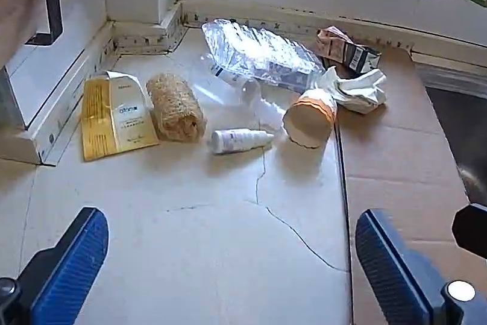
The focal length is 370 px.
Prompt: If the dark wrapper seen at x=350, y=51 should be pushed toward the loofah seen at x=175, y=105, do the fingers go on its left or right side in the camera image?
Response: right

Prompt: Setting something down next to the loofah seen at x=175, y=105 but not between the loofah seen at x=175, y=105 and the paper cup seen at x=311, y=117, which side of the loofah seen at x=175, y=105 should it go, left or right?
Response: left

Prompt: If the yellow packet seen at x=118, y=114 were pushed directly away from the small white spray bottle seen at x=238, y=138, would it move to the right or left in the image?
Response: left

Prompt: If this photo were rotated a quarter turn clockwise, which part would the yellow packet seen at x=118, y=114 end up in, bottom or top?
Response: top

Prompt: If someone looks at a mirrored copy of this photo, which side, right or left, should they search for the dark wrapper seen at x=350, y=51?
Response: left

